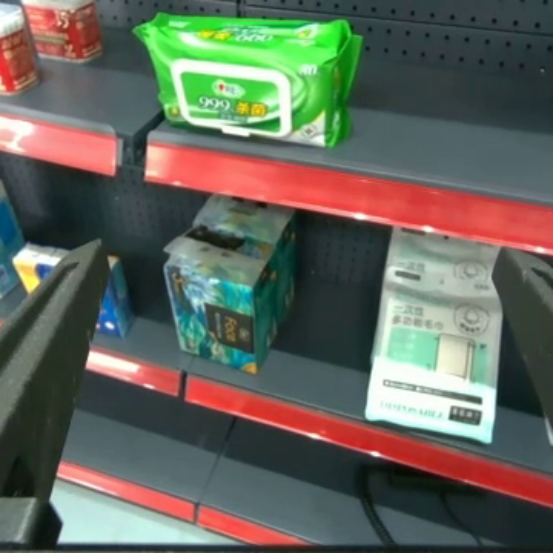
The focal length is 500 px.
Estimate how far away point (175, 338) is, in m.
0.81
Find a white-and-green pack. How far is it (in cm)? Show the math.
Position in the image: (440, 324)
Opposite edges: (378, 326), (498, 344)
Size in the image = sqrt((498 - 378)^2 + (344 - 326)^2) = 121 px
True size ≈ 17.0 cm
Depth = focal length * true size / size in the image = 500 * 17.0 / 121 = 70.2 cm
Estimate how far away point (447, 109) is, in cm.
56.4
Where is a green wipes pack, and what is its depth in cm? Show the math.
Position in the image: (255, 74)
Opposite edges: (157, 76), (350, 83)
Size in the image = sqrt((350 - 157)^2 + (83 - 76)^2) = 193 px
True size ≈ 18.3 cm
Depth = focal length * true size / size in the image = 500 * 18.3 / 193 = 47.4 cm
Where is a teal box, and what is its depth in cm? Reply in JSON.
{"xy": [231, 258], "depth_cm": 66.5}
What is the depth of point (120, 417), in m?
1.08
